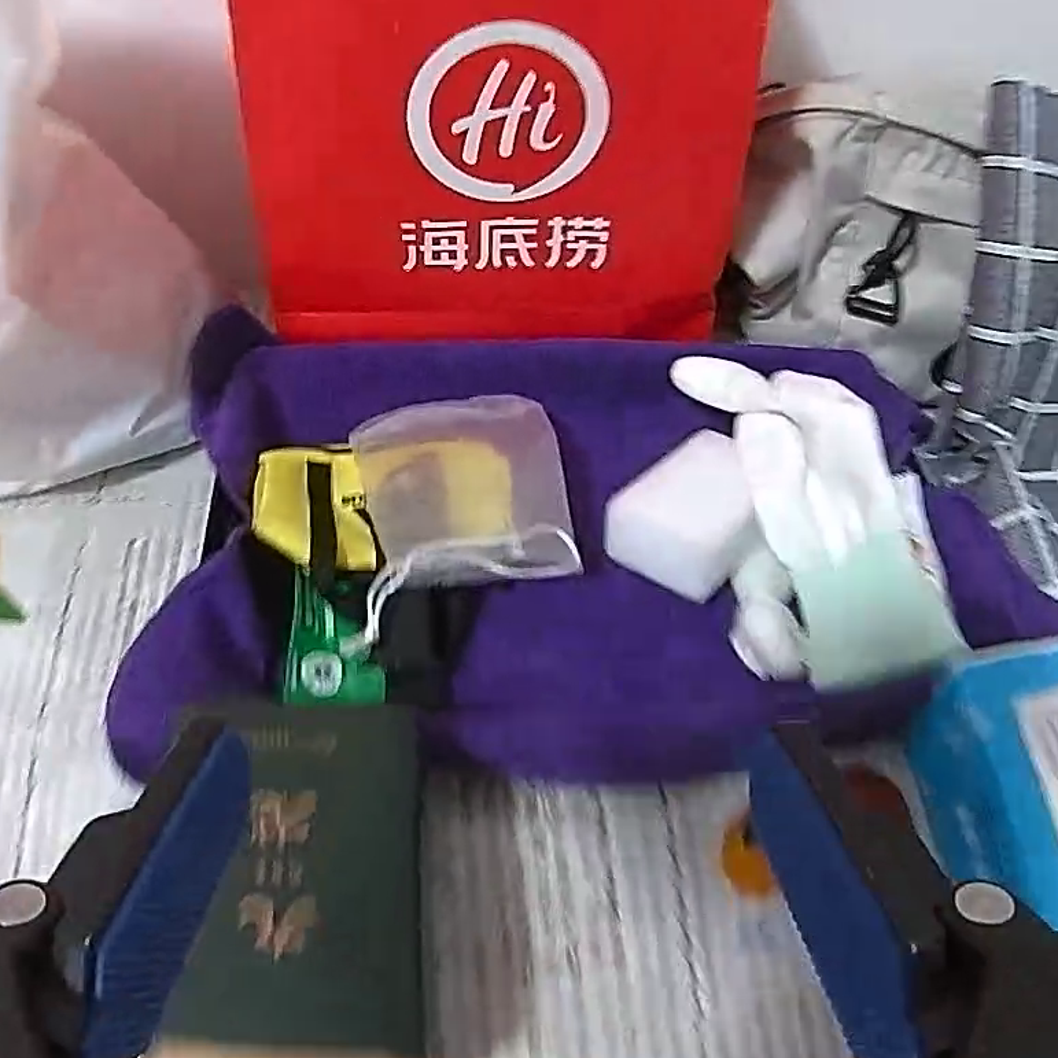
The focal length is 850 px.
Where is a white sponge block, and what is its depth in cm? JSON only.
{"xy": [685, 523], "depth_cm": 33.8}
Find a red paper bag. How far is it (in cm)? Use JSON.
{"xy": [494, 52], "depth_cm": 30.7}
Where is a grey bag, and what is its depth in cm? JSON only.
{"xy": [859, 207], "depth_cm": 39.7}
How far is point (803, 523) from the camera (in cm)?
33.6
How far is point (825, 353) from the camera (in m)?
0.428
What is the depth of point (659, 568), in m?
0.345
